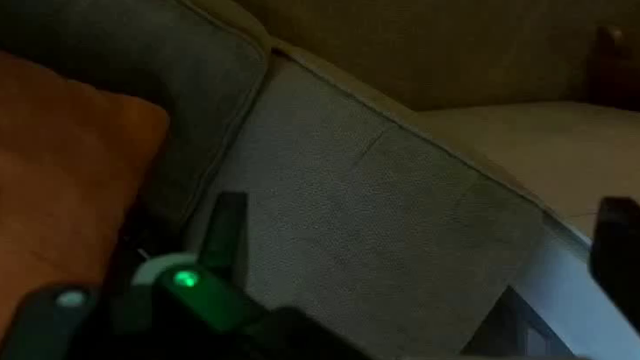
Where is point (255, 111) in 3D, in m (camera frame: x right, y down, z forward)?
(-0.081, -0.086, 0.799)

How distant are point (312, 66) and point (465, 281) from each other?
307 mm

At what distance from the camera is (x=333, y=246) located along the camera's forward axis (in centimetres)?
66.5

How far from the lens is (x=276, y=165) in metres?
0.721

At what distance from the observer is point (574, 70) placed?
140.7 centimetres

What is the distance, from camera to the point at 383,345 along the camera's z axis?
2.207 feet

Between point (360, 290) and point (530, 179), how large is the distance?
13.18 inches

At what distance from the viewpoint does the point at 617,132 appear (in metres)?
1.078

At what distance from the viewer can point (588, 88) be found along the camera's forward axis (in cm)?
140.9

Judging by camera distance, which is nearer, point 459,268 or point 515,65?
point 459,268

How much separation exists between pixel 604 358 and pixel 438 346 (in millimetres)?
162

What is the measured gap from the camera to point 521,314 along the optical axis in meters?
0.836

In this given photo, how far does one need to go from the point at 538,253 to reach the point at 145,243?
1.550 feet

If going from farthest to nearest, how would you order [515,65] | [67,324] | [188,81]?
[515,65]
[188,81]
[67,324]

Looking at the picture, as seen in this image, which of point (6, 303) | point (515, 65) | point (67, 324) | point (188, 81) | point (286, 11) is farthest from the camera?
point (515, 65)

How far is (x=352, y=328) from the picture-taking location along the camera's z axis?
666 millimetres

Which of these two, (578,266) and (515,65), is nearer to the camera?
(578,266)

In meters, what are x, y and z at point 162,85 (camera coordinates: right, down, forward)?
(-0.190, -0.114, 0.764)

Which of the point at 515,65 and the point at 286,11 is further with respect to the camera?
the point at 515,65

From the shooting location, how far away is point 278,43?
0.848 meters

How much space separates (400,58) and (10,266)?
0.877 metres

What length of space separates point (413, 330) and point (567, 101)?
0.901 m

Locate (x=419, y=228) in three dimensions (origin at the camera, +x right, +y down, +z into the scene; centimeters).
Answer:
(9.9, 4.8, 65.1)
